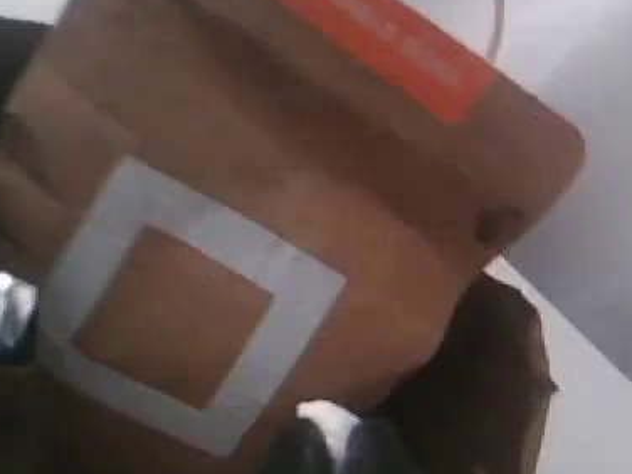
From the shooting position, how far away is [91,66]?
0.648 ft

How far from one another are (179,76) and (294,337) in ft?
0.235

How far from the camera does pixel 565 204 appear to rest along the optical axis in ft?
2.300

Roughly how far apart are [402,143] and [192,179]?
0.052m

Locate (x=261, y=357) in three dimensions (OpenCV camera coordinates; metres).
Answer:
(-0.014, 0.032, 0.216)

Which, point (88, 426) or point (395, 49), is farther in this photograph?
point (88, 426)

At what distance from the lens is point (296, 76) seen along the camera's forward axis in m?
0.197

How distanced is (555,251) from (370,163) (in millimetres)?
560

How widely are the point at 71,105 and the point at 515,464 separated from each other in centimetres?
15.2

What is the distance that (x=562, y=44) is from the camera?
0.636 meters

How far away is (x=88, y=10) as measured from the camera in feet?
0.643

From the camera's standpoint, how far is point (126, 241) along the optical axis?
0.207 metres

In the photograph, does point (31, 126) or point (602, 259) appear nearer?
point (31, 126)

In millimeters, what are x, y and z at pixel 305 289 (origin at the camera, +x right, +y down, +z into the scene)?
(-3, 14, 213)

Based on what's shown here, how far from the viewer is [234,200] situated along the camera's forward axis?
208 millimetres

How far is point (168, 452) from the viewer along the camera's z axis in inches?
9.02

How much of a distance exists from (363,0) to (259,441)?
4.67 inches

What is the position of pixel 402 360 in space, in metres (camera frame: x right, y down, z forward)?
(0.023, 0.033, 0.220)

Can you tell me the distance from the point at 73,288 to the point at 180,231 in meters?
0.031

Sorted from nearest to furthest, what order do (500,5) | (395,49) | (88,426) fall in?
1. (395,49)
2. (88,426)
3. (500,5)

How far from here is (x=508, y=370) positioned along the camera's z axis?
0.807 feet

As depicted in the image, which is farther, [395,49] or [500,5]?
[500,5]

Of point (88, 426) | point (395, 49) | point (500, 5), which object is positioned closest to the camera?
point (395, 49)
